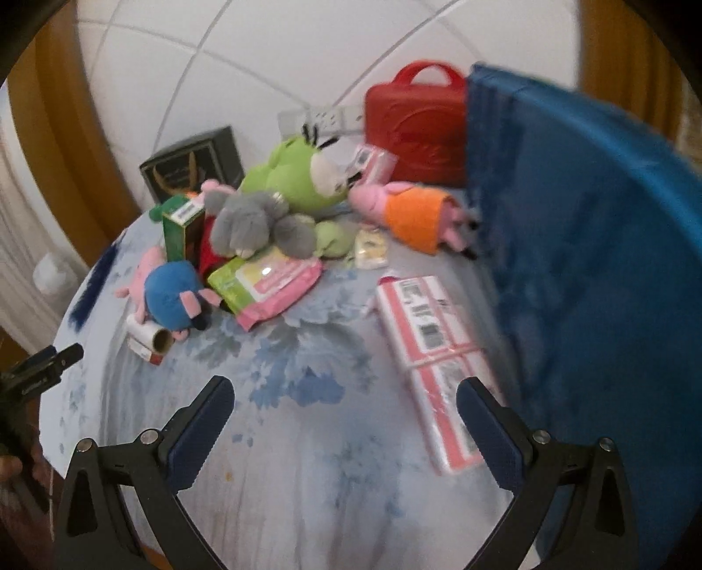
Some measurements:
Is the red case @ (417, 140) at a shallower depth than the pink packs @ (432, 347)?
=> No.
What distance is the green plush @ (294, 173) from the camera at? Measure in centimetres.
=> 36.0 centimetres.
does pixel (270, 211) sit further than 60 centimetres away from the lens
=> No.
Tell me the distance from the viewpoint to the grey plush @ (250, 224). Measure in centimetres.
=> 32.2 centimetres.
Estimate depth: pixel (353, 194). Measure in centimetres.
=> 41.8 centimetres.
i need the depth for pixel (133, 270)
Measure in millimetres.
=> 503 millimetres.
